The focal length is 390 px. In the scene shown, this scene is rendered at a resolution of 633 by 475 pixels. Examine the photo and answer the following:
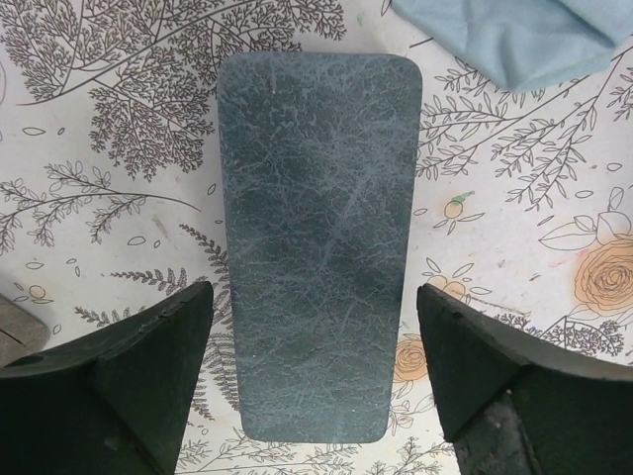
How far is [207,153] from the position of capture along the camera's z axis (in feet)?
0.53

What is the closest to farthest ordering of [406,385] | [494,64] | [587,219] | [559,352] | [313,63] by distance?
1. [559,352]
2. [313,63]
3. [494,64]
4. [587,219]
5. [406,385]

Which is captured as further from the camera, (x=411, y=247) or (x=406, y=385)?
(x=406, y=385)

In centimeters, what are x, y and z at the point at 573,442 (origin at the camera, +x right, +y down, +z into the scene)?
(4.1, 3.2, 6.1)

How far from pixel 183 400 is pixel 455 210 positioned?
0.429 ft

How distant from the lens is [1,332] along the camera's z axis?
171mm

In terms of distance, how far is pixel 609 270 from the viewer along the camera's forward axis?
0.18 meters

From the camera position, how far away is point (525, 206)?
169 mm

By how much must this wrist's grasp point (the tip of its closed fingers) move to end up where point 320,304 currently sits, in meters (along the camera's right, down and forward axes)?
(0.003, 0.005, -0.003)

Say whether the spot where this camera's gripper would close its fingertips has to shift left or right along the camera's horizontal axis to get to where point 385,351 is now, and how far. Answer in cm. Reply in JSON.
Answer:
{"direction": "right", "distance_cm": 2.9}

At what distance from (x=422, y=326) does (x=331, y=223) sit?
0.167 ft

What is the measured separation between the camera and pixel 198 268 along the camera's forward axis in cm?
18.0

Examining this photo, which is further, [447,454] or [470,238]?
[447,454]

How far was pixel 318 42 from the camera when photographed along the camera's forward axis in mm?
146

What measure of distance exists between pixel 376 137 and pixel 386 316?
67mm

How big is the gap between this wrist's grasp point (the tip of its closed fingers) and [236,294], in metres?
0.03

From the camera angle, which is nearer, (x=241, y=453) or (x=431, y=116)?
(x=431, y=116)

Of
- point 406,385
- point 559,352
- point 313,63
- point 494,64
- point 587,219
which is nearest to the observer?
point 559,352

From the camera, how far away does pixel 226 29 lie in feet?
0.47

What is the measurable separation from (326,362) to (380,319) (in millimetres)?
29

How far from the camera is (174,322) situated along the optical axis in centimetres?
11.0

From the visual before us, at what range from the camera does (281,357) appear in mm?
155

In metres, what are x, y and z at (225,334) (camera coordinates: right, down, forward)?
(-0.046, 0.047, 0.193)

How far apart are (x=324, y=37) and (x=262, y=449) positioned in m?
0.21

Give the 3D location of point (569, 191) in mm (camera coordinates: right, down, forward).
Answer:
(110, -22, 167)

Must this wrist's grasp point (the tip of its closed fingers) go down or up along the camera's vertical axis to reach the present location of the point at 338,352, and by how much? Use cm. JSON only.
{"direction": "down", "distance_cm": 2.5}

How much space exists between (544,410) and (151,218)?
0.16 metres
